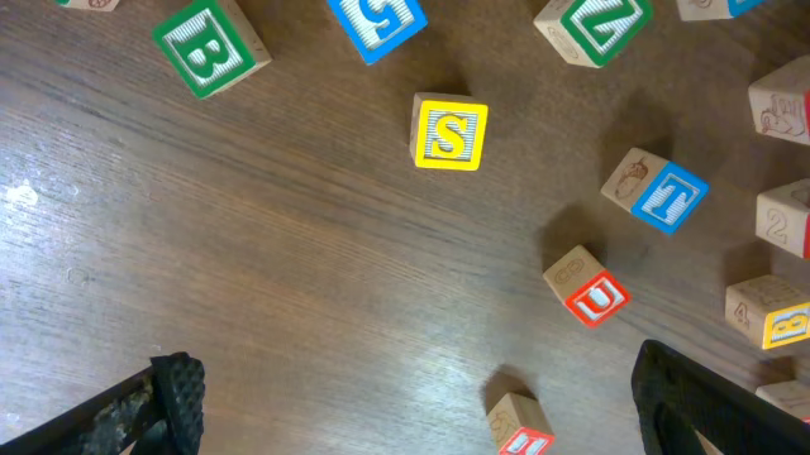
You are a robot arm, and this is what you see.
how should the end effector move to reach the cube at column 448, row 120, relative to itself right 2.0 cm / up 3.5 cm / forward 11.4 cm
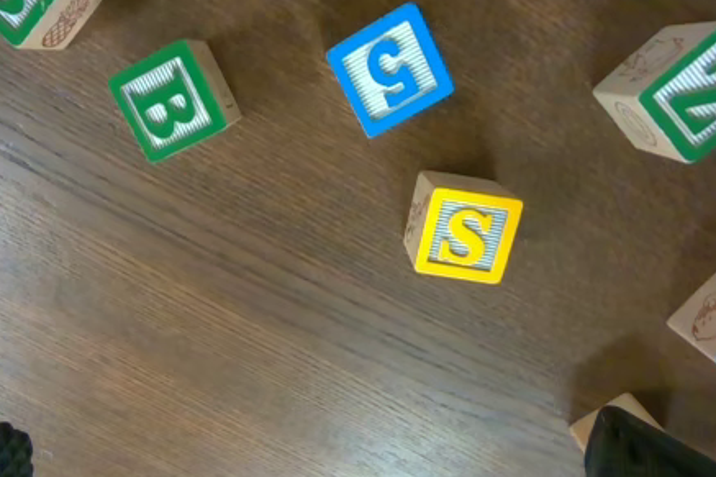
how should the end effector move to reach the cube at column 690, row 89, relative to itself right 11.9 cm / up 4.9 cm / forward 9.2 cm
